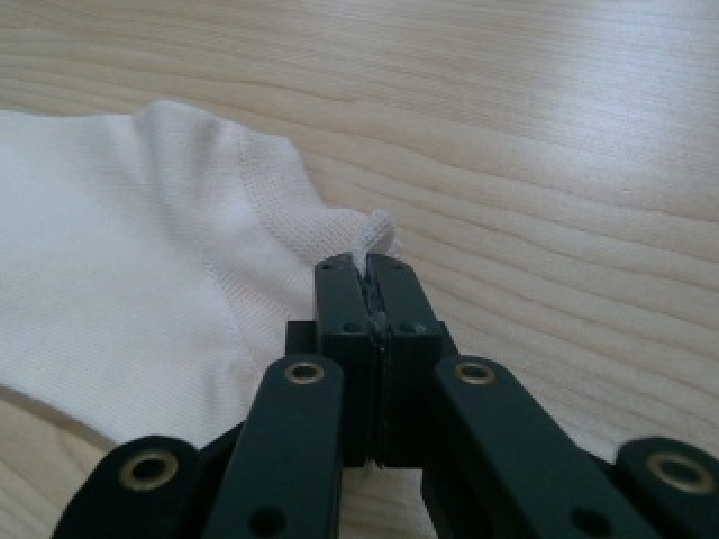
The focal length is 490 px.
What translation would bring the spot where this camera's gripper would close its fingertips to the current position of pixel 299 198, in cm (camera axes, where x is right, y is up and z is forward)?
(-1.5, 2.5, 1.2)

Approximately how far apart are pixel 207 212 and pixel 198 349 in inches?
1.36

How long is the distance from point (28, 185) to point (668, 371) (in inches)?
6.60

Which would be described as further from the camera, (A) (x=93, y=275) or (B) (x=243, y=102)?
(B) (x=243, y=102)

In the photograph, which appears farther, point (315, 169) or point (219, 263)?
point (315, 169)

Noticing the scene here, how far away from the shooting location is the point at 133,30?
0.197 metres

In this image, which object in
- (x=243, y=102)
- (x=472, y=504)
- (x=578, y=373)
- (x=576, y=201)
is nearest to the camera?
(x=472, y=504)

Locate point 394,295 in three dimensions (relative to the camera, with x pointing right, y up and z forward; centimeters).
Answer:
(0.6, -0.5, 8.7)

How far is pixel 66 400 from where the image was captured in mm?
93

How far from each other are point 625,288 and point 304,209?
0.264 ft

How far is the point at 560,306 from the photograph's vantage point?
121 mm

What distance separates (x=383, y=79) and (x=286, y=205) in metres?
0.077

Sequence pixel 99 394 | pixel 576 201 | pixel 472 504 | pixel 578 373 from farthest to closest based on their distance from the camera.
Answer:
pixel 576 201 → pixel 578 373 → pixel 99 394 → pixel 472 504

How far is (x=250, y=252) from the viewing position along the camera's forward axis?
104 millimetres

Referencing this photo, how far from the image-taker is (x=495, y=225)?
0.135m

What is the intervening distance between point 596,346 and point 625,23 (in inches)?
5.36

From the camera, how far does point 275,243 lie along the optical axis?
107mm

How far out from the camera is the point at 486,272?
0.416ft

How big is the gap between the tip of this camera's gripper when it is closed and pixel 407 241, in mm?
27

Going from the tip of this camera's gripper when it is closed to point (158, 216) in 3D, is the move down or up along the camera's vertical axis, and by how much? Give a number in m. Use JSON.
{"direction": "up", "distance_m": 0.019}

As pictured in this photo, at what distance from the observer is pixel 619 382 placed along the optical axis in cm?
11.0

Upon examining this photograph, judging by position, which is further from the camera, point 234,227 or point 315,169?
point 315,169

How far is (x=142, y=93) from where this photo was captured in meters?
0.173

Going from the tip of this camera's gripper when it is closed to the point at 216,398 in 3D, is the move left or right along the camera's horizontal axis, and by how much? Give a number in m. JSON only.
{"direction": "left", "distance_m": 0.026}

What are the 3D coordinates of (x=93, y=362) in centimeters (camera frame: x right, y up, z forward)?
(-5.2, -1.8, 9.1)

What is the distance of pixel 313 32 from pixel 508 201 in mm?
108

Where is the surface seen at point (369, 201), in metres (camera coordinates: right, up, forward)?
(0.003, 0.020, 0.141)
